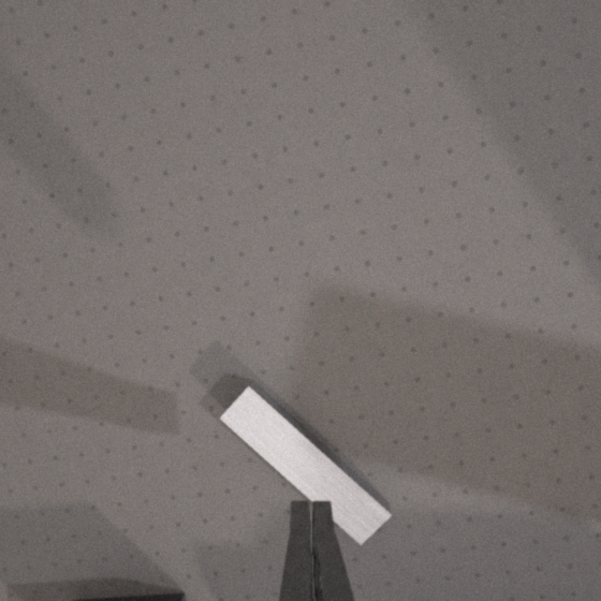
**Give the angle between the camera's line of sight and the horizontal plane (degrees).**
82

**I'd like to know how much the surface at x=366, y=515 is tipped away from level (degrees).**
0

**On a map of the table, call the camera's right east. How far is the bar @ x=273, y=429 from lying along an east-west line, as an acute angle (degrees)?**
42

